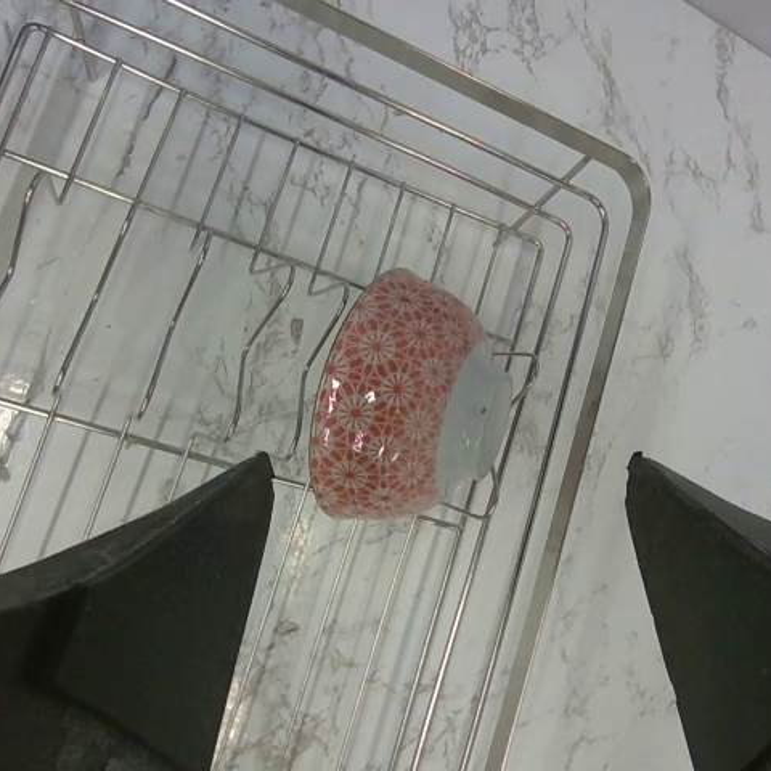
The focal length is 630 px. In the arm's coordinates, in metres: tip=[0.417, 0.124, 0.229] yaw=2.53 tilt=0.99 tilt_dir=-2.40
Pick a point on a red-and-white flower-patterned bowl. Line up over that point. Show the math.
Red-and-white flower-patterned bowl: pixel (410, 424)
Going straight down, the gripper lands at: (371, 463)
Error right in the image ≈ 0.013 m
Error up in the image ≈ 0.015 m
Image right, in the arm's axes = (cos(yaw), sin(yaw)) = (cos(2.53), sin(2.53)) = (-0.819, 0.574)
Image up, in the arm's axes = (-sin(yaw), cos(yaw)) = (-0.574, -0.819)
Move = error right × image right + error up × image up = 0.013 × (-0.819, 0.574) + 0.015 × (-0.574, -0.819) = (-0.019, -0.005) m
Goal = tip + move = (0.417, 0.124) + (-0.019, -0.005) = (0.398, 0.119) m
Distance to move = √((-0.019)² + (-0.005)²) = 0.01965 m
Already lined up (within 0.02 m)? 0.01965 < 0.02, so yes
